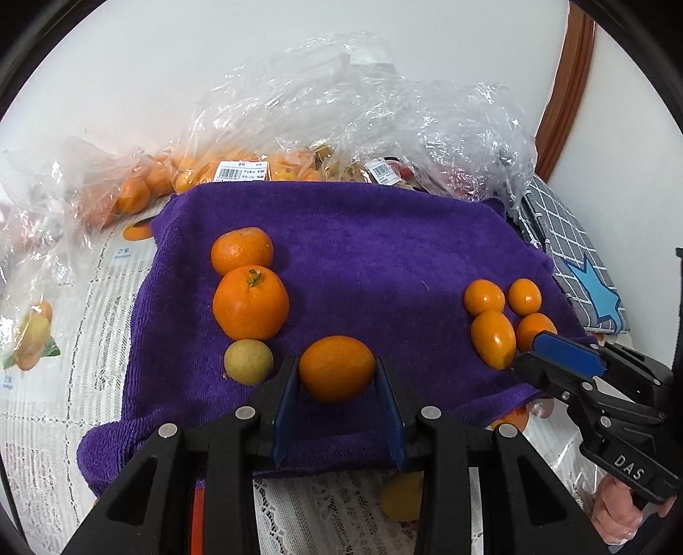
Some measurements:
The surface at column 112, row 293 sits 147 millimetres from the camera.
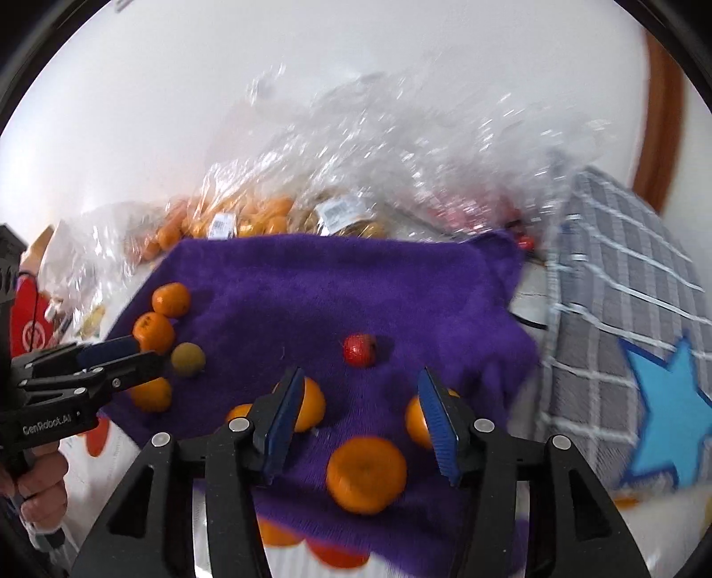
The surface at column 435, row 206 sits 244 millimetres from the camera.
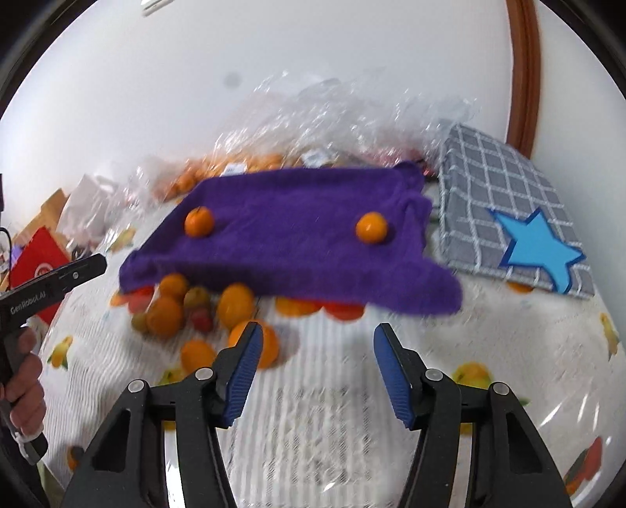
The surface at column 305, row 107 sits 390 millimetres from the camera.
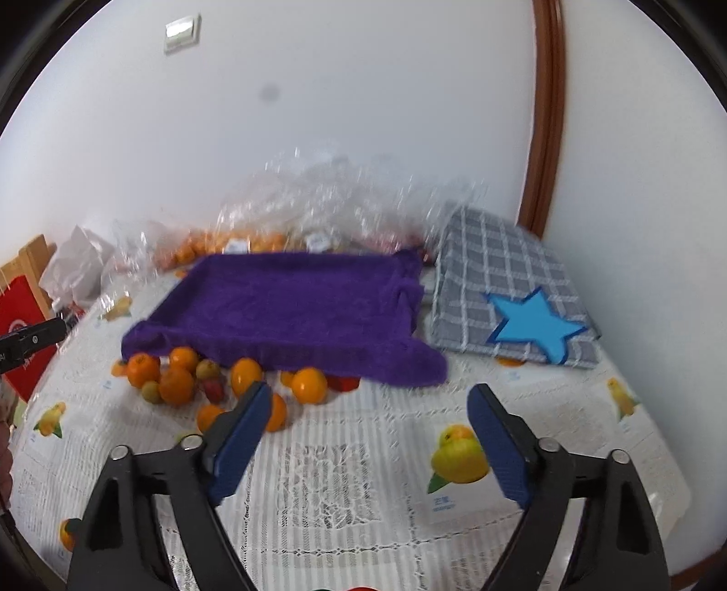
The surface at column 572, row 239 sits 474 millimetres from the camera.
